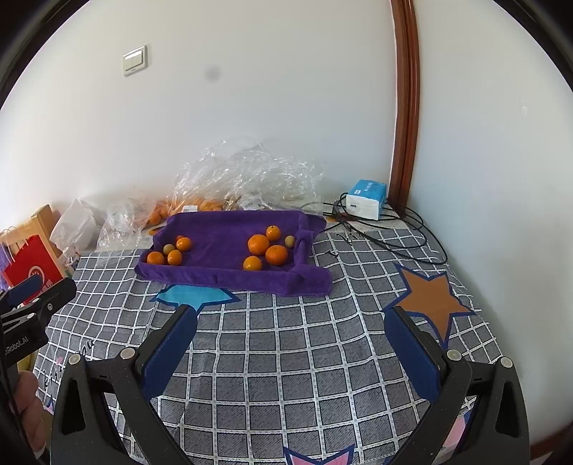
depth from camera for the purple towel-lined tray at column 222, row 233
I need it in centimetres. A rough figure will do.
50 centimetres
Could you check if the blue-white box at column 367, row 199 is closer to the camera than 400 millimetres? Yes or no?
no
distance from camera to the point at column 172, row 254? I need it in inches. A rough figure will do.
16 inches
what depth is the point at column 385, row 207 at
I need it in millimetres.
610 millimetres
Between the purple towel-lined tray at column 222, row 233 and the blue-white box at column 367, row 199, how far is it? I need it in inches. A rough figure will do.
14 inches
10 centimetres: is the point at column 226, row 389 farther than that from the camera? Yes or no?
yes
